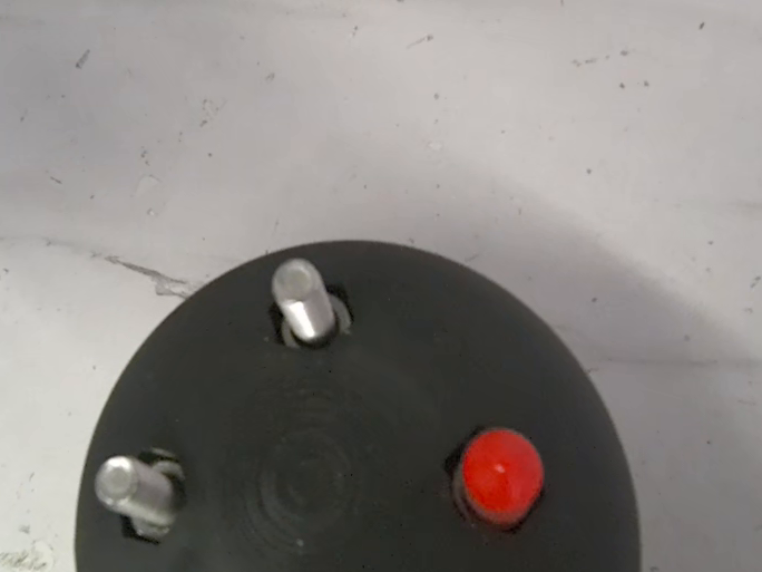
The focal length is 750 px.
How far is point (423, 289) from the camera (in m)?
0.131
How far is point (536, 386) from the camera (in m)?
0.128
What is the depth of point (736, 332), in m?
0.225
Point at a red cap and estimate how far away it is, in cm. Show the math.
Pixel: (502, 467)
Endpoints: (474, 514), (525, 437)
Span in the image = sqrt((525 - 474)^2 + (514 - 437)^2) = 92 px
Actual span ≈ 1.2 cm
Depth = focal length * actual span / span in the image = 750 * 1.2 / 92 = 9.8 cm
